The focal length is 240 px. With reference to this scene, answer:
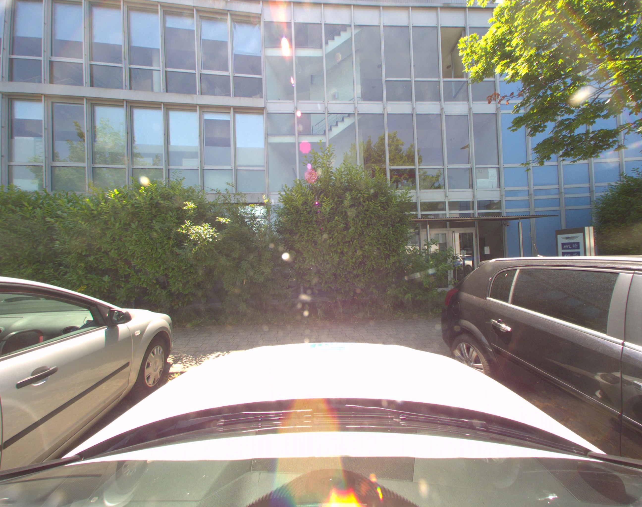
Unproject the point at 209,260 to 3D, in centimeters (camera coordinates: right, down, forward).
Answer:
(-214, 15, 444)

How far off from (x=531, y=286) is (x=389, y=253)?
356cm

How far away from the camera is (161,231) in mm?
4956

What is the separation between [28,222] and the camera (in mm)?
5094

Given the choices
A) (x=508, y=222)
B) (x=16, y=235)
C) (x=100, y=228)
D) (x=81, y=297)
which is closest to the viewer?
(x=81, y=297)

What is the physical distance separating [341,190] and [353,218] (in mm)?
941

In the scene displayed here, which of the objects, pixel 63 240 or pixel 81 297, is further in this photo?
pixel 63 240

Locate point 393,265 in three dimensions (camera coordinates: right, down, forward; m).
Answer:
(1.60, 0.31, 5.66)

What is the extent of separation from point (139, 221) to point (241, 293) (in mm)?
2579

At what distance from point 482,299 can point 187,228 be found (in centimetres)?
526

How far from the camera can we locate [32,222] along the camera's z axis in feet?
16.9

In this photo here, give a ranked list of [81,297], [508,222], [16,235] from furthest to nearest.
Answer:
[508,222] → [16,235] → [81,297]

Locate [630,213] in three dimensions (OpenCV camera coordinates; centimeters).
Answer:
(900, -114, 708)

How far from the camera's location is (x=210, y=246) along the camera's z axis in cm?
444

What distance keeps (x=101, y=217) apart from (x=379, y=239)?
5710 mm

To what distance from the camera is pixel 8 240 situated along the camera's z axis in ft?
16.3

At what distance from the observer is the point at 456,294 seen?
113 inches

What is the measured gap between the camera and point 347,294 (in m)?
5.91

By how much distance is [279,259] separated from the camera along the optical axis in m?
5.24

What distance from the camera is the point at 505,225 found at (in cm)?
988

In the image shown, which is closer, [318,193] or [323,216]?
[323,216]

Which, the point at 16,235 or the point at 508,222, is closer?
the point at 16,235

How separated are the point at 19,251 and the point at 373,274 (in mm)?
7532
